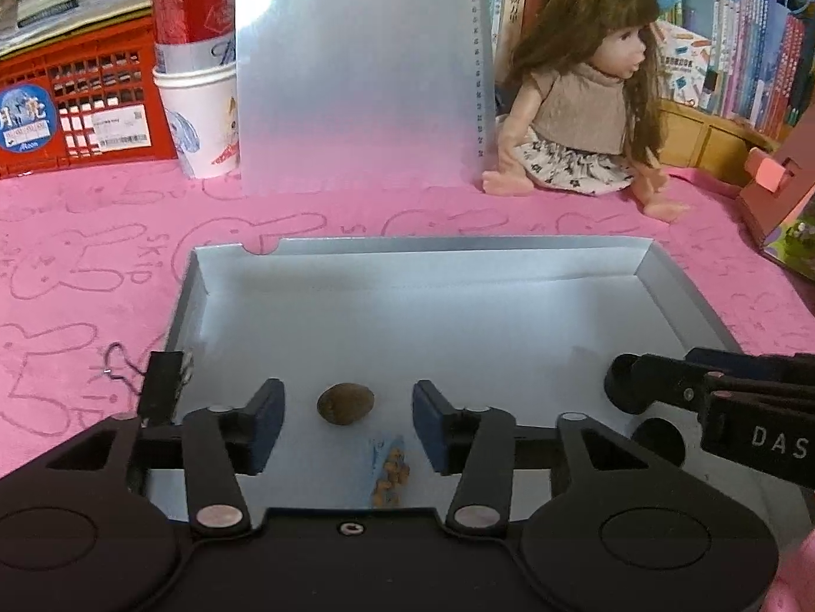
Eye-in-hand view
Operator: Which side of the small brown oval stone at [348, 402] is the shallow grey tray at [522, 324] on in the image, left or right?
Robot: right
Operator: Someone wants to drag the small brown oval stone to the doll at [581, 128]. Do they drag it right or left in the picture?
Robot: right
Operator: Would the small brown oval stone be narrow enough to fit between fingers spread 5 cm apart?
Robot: Yep
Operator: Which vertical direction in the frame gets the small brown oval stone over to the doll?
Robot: up
